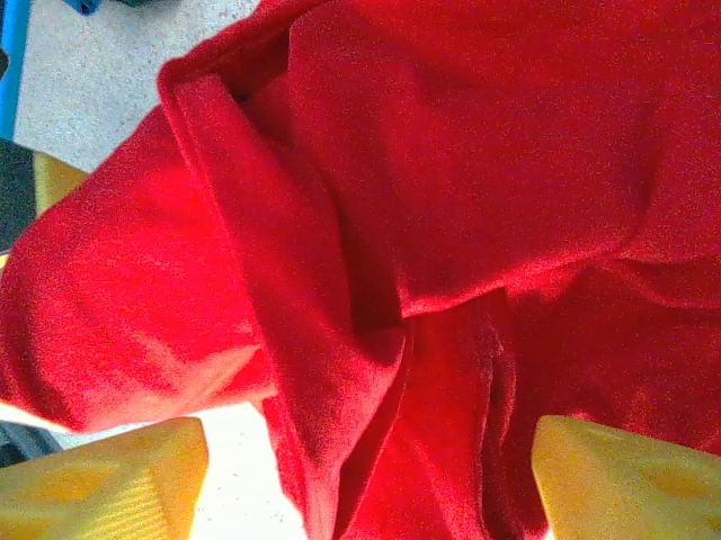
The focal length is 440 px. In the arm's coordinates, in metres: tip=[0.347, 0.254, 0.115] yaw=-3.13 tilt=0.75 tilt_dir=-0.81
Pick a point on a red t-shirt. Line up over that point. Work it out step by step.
Red t-shirt: at (451, 169)
Going straight down, the gripper lands at: (368, 438)
Offset right in the image ≈ 0.009 m
Offset up in the image ≈ 0.063 m
Image right, in the arm's axes = (cos(yaw), sin(yaw)) = (cos(-3.13), sin(-3.13)) = (-1.000, -0.012)
Image up, in the arm's axes = (-sin(yaw), cos(yaw)) = (0.012, -1.000)
Move = offset right * image right + offset up * image up = 0.009 * (-1.000, -0.012) + 0.063 * (0.012, -1.000) = (-0.008, -0.063) m
New position = tip + move = (0.347, 0.254) + (-0.008, -0.063) = (0.339, 0.191) m
Length of the move = sqrt((-0.008)^2 + (-0.063)^2) = 0.064 m
Lined up before the move (within 0.02 m)? 0.064 >= 0.02, so no
